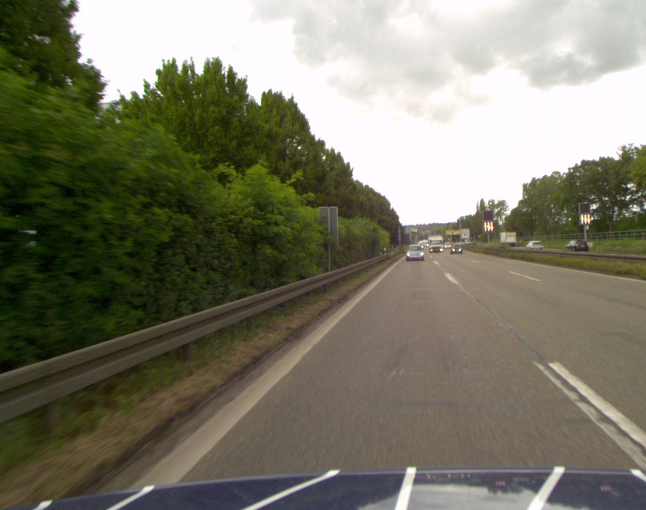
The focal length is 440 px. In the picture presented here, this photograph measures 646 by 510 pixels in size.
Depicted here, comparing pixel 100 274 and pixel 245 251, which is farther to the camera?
pixel 245 251

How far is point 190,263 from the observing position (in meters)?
6.98

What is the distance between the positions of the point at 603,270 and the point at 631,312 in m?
12.0

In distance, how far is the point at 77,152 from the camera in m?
4.85

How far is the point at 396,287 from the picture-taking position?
17042 mm

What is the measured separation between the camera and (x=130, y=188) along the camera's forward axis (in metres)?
5.09

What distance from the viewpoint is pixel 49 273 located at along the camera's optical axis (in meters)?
4.75

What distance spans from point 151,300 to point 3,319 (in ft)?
6.48

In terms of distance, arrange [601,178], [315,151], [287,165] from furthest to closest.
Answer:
[601,178]
[315,151]
[287,165]

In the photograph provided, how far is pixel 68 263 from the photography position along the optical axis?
4.89 meters

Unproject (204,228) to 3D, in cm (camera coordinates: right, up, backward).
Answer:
(-174, 42, -734)

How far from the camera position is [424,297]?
42.6 feet

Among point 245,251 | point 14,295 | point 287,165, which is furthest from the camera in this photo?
point 287,165

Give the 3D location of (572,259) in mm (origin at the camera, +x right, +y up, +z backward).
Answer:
(14594, -290, -23177)

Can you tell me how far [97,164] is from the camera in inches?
199

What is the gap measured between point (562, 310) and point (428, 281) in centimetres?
939

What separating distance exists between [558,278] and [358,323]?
11.5 m

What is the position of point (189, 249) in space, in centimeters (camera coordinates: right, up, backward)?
(-184, 7, -694)

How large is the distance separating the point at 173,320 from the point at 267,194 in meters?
3.91

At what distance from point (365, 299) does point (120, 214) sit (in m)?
9.07

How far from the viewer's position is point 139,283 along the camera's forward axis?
5841 mm

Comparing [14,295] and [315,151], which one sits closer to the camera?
[14,295]

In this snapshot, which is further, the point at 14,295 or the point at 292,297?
the point at 292,297
